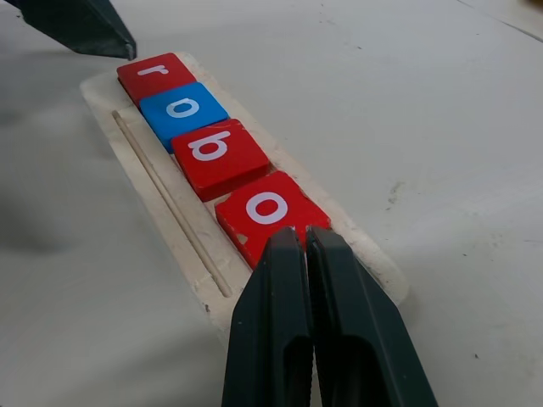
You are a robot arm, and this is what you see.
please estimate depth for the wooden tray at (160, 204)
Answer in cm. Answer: 12.9 cm
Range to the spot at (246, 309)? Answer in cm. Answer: 6.7 cm
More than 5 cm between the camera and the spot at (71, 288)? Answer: yes
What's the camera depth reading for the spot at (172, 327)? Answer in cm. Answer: 10.4 cm
